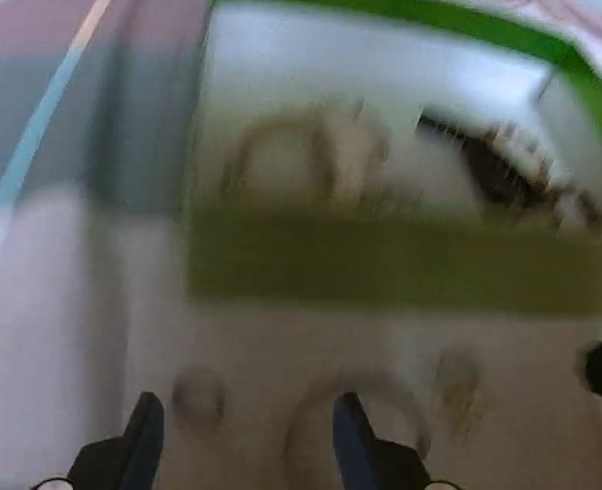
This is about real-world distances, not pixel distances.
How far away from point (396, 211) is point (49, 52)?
28.1cm

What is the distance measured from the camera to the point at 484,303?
21.4cm

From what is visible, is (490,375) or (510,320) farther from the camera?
(510,320)

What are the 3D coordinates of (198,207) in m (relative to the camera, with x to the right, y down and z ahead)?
(-0.032, -0.012, 0.147)

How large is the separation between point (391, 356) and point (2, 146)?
0.237m

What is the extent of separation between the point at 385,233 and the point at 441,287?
0.052m

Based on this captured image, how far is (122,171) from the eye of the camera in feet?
0.761

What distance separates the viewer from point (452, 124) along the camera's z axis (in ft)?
0.950

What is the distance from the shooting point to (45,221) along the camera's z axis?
192mm

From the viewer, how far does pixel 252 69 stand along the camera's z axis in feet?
0.994

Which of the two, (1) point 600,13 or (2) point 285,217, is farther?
(1) point 600,13

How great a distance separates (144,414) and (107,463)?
0.021 metres

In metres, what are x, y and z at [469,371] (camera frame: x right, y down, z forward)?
(0.079, 0.056, 0.204)

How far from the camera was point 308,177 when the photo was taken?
0.826 ft

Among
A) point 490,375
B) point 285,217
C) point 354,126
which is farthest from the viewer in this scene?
point 354,126

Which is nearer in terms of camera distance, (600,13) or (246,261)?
(246,261)

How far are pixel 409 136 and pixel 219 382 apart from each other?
0.195m

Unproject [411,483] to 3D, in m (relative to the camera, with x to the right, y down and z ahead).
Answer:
(0.022, 0.044, 0.080)

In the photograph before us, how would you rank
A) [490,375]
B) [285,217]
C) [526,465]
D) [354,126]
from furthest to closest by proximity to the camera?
[354,126] > [490,375] > [526,465] > [285,217]

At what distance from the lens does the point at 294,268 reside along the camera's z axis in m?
0.178

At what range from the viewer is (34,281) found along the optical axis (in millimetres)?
177

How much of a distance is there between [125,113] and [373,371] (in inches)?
7.80

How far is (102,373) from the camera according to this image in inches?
6.52
